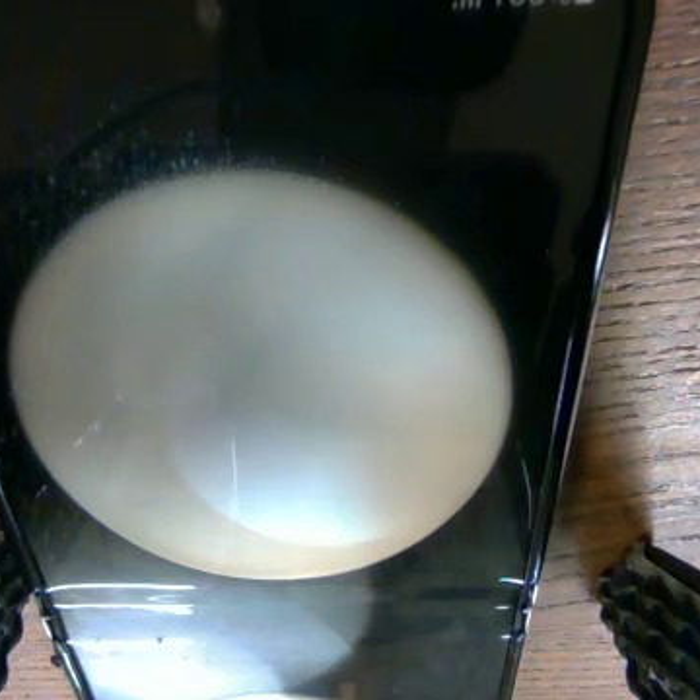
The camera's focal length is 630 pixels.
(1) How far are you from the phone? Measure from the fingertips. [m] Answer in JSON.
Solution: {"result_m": 0.073}
